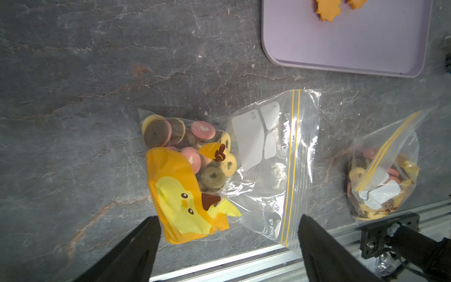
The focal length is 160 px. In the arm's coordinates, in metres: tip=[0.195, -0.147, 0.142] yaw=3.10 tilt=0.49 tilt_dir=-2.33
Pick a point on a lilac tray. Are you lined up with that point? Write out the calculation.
Lilac tray: pixel (373, 40)
Where the gripper would land: (204, 182)
Offset right in the picture ~ 0.325 m
Offset up in the picture ~ 0.194 m
Picture right, in the arm's axes = (cos(yaw), sin(yaw)) = (cos(3.10), sin(3.10)) = (-0.999, 0.042)
Picture up, in the arm's axes = (-sin(yaw), cos(yaw)) = (-0.042, -0.999)
Move = offset right * picture right + offset up * picture up = 0.325 * (-0.999, 0.042) + 0.194 * (-0.042, -0.999) = (-0.333, -0.180) m
Target = tip + move = (0.195, -0.147) + (-0.333, -0.180) = (-0.138, -0.327) m
Length of the move = sqrt((-0.333)**2 + (-0.180)**2) = 0.379 m
Lined up (within 0.02 m)? 0.379 >= 0.02, so no
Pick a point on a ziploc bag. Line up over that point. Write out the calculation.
Ziploc bag: pixel (384, 169)
Where the gripper would land: (204, 182)
Offset right in the picture ~ 0.259 m
Offset up in the picture ~ -0.009 m, after correcting for the viewing angle (in raw pixels, the point is above the landing spot)
Picture right, in the arm's axes = (cos(yaw), sin(yaw)) = (cos(3.10), sin(3.10)) = (-0.999, 0.042)
Picture up, in the arm's axes = (-sin(yaw), cos(yaw)) = (-0.042, -0.999)
Move = offset right * picture right + offset up * picture up = 0.259 * (-0.999, 0.042) + (-0.009) * (-0.042, -0.999) = (-0.258, 0.020) m
Target = tip + move = (0.195, -0.147) + (-0.258, 0.020) = (-0.063, -0.127) m
Length of the move = sqrt((-0.258)**2 + 0.020**2) = 0.259 m
Lined up before moving (within 0.02 m)? 0.259 >= 0.02, so no
